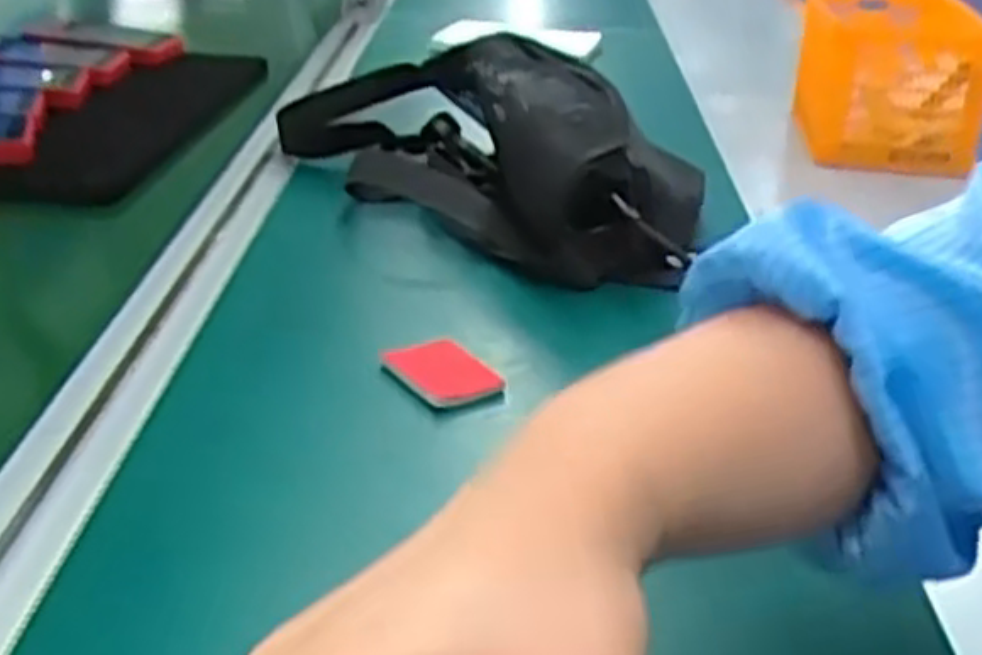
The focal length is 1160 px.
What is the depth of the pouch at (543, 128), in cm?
71.2
